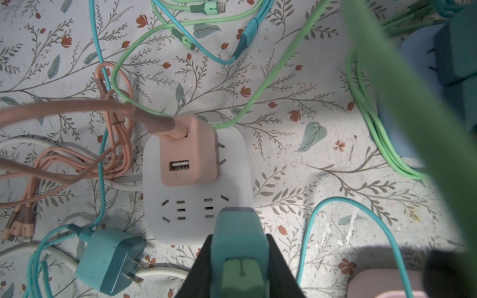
Sweeping the white socket block at (181, 209) farther from the teal plastic plug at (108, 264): fingers go on which side of the white socket block at (181, 209), right or left, in the camera view?
Answer:
Left
Which side should I shove the teal plastic plug from, left or right, so it slides out of the frame across the more distant side edge?
Answer:
Left
